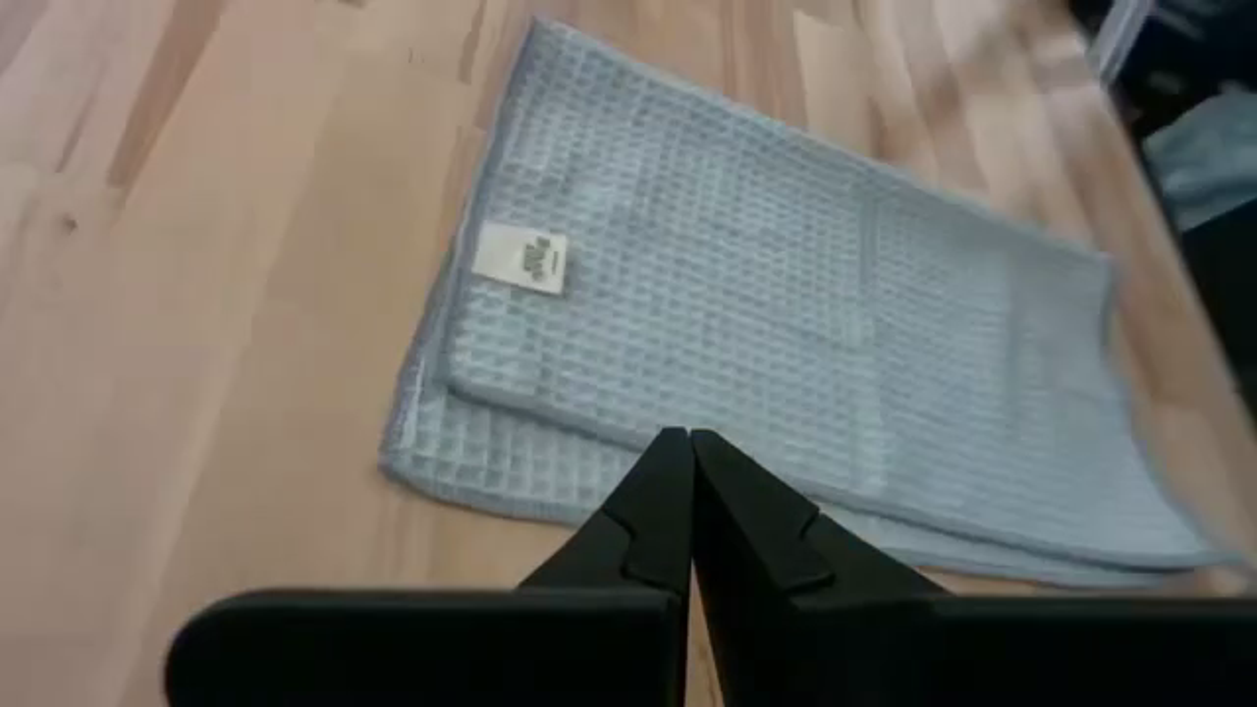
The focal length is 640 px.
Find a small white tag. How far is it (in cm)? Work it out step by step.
Pixel: (521, 254)
Endpoints: (478, 246), (564, 266)
Size in pixels = sqrt((564 - 478)^2 + (266 - 246)^2) = 88 px
Physical size: about 3.2 cm
Depth = focal length * physical size / size in pixels = 640 * 3.2 / 88 = 23.3 cm
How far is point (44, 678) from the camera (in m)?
0.138
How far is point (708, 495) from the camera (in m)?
0.084
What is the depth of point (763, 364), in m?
0.251
